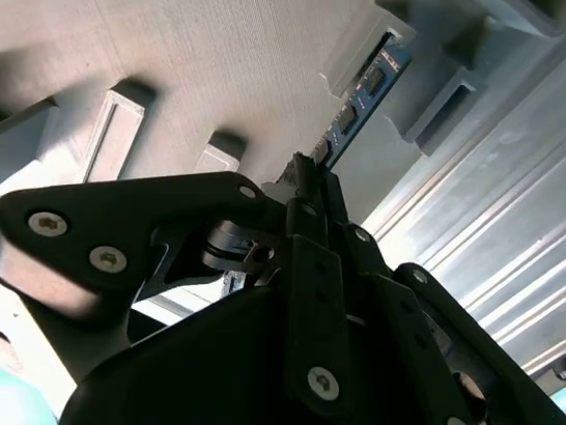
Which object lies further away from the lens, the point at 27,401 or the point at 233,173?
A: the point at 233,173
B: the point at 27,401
B
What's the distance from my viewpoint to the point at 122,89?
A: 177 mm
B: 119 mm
A
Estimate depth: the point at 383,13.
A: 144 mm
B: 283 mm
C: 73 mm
A
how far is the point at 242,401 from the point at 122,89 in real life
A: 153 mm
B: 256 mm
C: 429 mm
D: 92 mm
A
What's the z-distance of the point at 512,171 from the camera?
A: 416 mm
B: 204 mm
B
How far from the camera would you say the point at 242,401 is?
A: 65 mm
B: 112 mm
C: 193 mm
A
